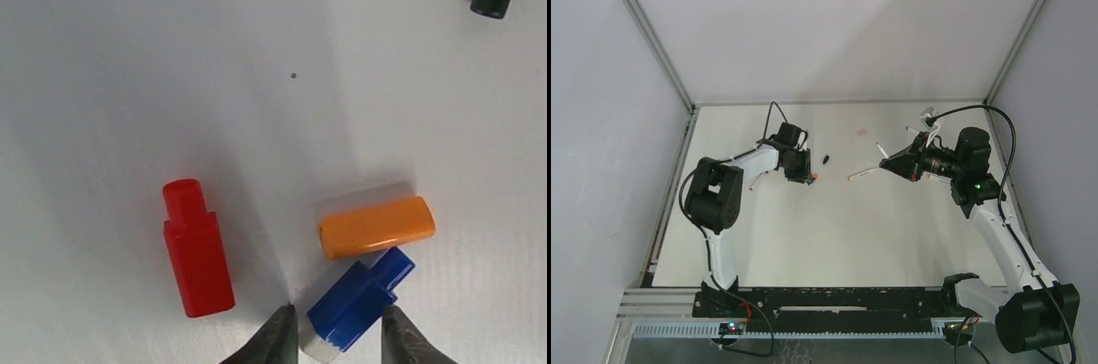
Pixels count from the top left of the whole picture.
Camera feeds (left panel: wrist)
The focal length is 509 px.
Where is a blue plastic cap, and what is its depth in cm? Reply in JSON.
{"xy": [358, 304], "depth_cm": 14.5}
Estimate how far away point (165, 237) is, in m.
0.122
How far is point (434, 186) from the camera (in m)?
0.144
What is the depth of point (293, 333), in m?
0.132
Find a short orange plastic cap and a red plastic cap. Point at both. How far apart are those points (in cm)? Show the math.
Short orange plastic cap: pixel (376, 227), depth ≈ 13.6 cm
Red plastic cap: pixel (196, 251), depth ≈ 12.3 cm
Gap across the image ≈ 4.5 cm
Depth gap = 13.6 − 12.3 = 1.3 cm
Total distance = √(gap across the image² + depth gap²) = √(4.5² + 1.3²) = 4.7 cm
